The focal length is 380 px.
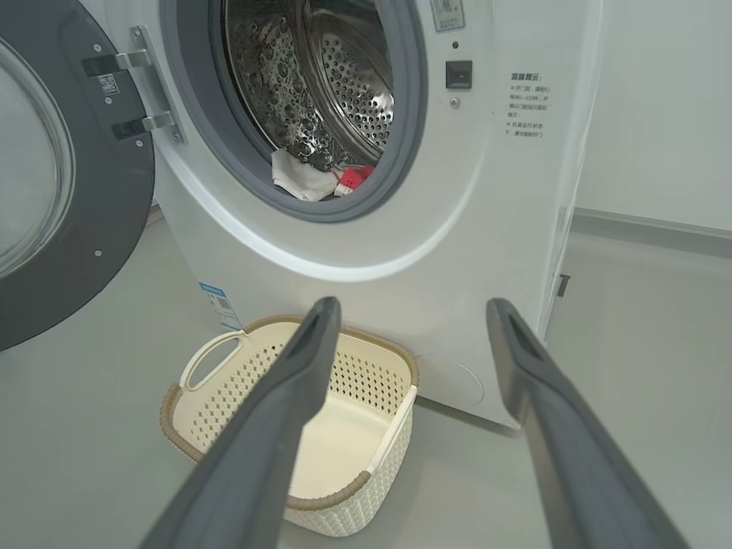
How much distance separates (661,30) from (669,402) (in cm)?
64.6

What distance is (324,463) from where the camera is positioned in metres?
0.52

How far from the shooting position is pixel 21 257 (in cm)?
42.8

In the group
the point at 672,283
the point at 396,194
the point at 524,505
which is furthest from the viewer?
the point at 672,283

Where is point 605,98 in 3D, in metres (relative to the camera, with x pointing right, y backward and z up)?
(0.490, -0.715, 0.360)

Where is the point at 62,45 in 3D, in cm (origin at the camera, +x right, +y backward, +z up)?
(-31.1, -39.5, 23.6)

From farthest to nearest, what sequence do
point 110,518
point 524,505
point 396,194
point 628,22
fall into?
point 628,22 > point 110,518 > point 524,505 > point 396,194

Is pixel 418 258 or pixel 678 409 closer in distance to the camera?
pixel 418 258

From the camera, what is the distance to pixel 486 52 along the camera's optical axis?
0.906 ft

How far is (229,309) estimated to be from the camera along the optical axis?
680mm

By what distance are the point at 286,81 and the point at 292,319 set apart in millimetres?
375

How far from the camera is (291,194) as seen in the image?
0.50 metres

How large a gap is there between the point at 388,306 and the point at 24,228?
412 millimetres

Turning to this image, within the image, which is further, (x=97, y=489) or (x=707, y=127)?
(x=707, y=127)

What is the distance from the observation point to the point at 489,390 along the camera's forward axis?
1.547 feet

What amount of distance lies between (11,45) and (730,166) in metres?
1.10

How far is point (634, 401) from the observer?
20.82 inches

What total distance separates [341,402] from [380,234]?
291 millimetres

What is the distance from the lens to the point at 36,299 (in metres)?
0.45

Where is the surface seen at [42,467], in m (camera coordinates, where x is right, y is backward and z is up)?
(-0.480, -0.575, -0.287)

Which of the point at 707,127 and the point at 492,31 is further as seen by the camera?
the point at 707,127

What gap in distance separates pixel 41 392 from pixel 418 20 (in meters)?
0.86

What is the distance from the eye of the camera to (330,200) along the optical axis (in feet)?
1.47
